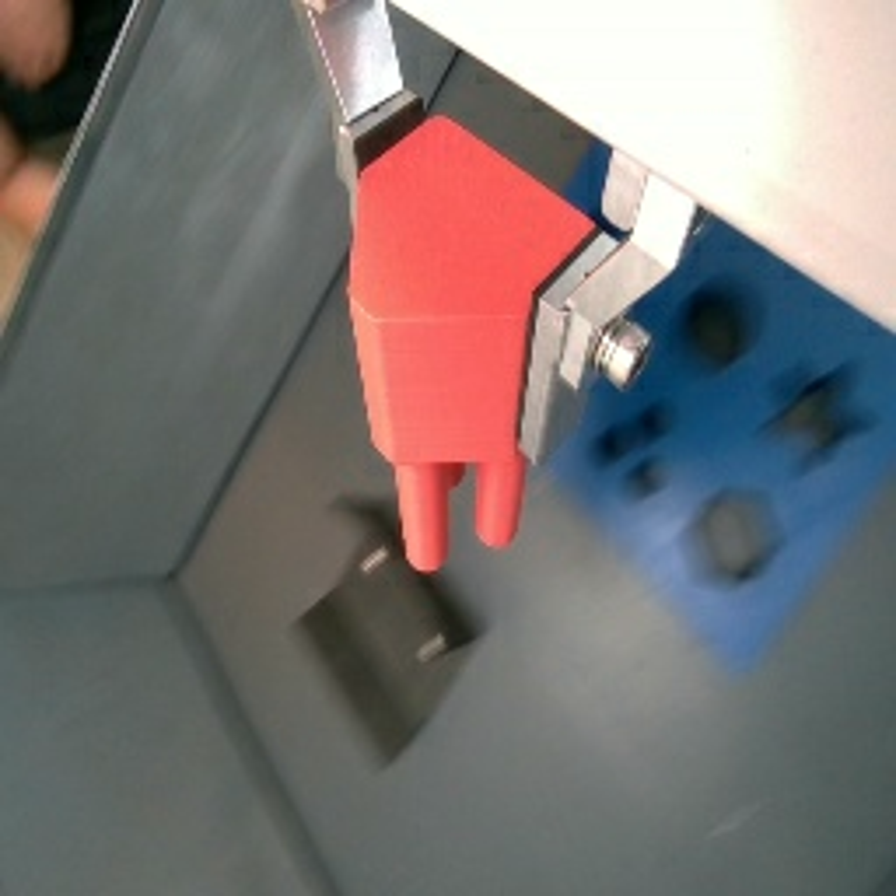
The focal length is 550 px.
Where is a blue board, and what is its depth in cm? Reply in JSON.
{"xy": [754, 491], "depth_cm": 31.6}
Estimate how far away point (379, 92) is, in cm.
13.3
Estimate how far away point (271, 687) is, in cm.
51.6
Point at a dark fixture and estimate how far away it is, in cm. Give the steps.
Pixel: (386, 642)
Endpoints: (321, 663), (433, 579)
Size in the image = √((433 − 321)² + (663 − 579)²) = 140 px
Real size ≈ 11.5 cm
Depth = focal length × real size ÷ size in the image = 550 × 11.5 ÷ 140 = 45.2 cm
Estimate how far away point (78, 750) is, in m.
0.491
